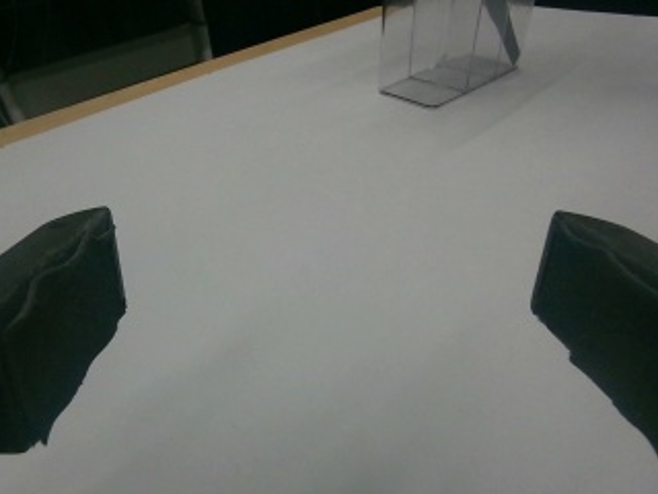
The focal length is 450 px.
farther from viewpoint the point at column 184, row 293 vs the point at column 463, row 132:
point at column 463, row 132
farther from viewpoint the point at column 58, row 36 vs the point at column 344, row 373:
point at column 58, row 36
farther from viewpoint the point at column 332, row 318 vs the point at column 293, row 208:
point at column 293, row 208
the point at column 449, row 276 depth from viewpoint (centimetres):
21.9
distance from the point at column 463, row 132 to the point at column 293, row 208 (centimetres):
14.8
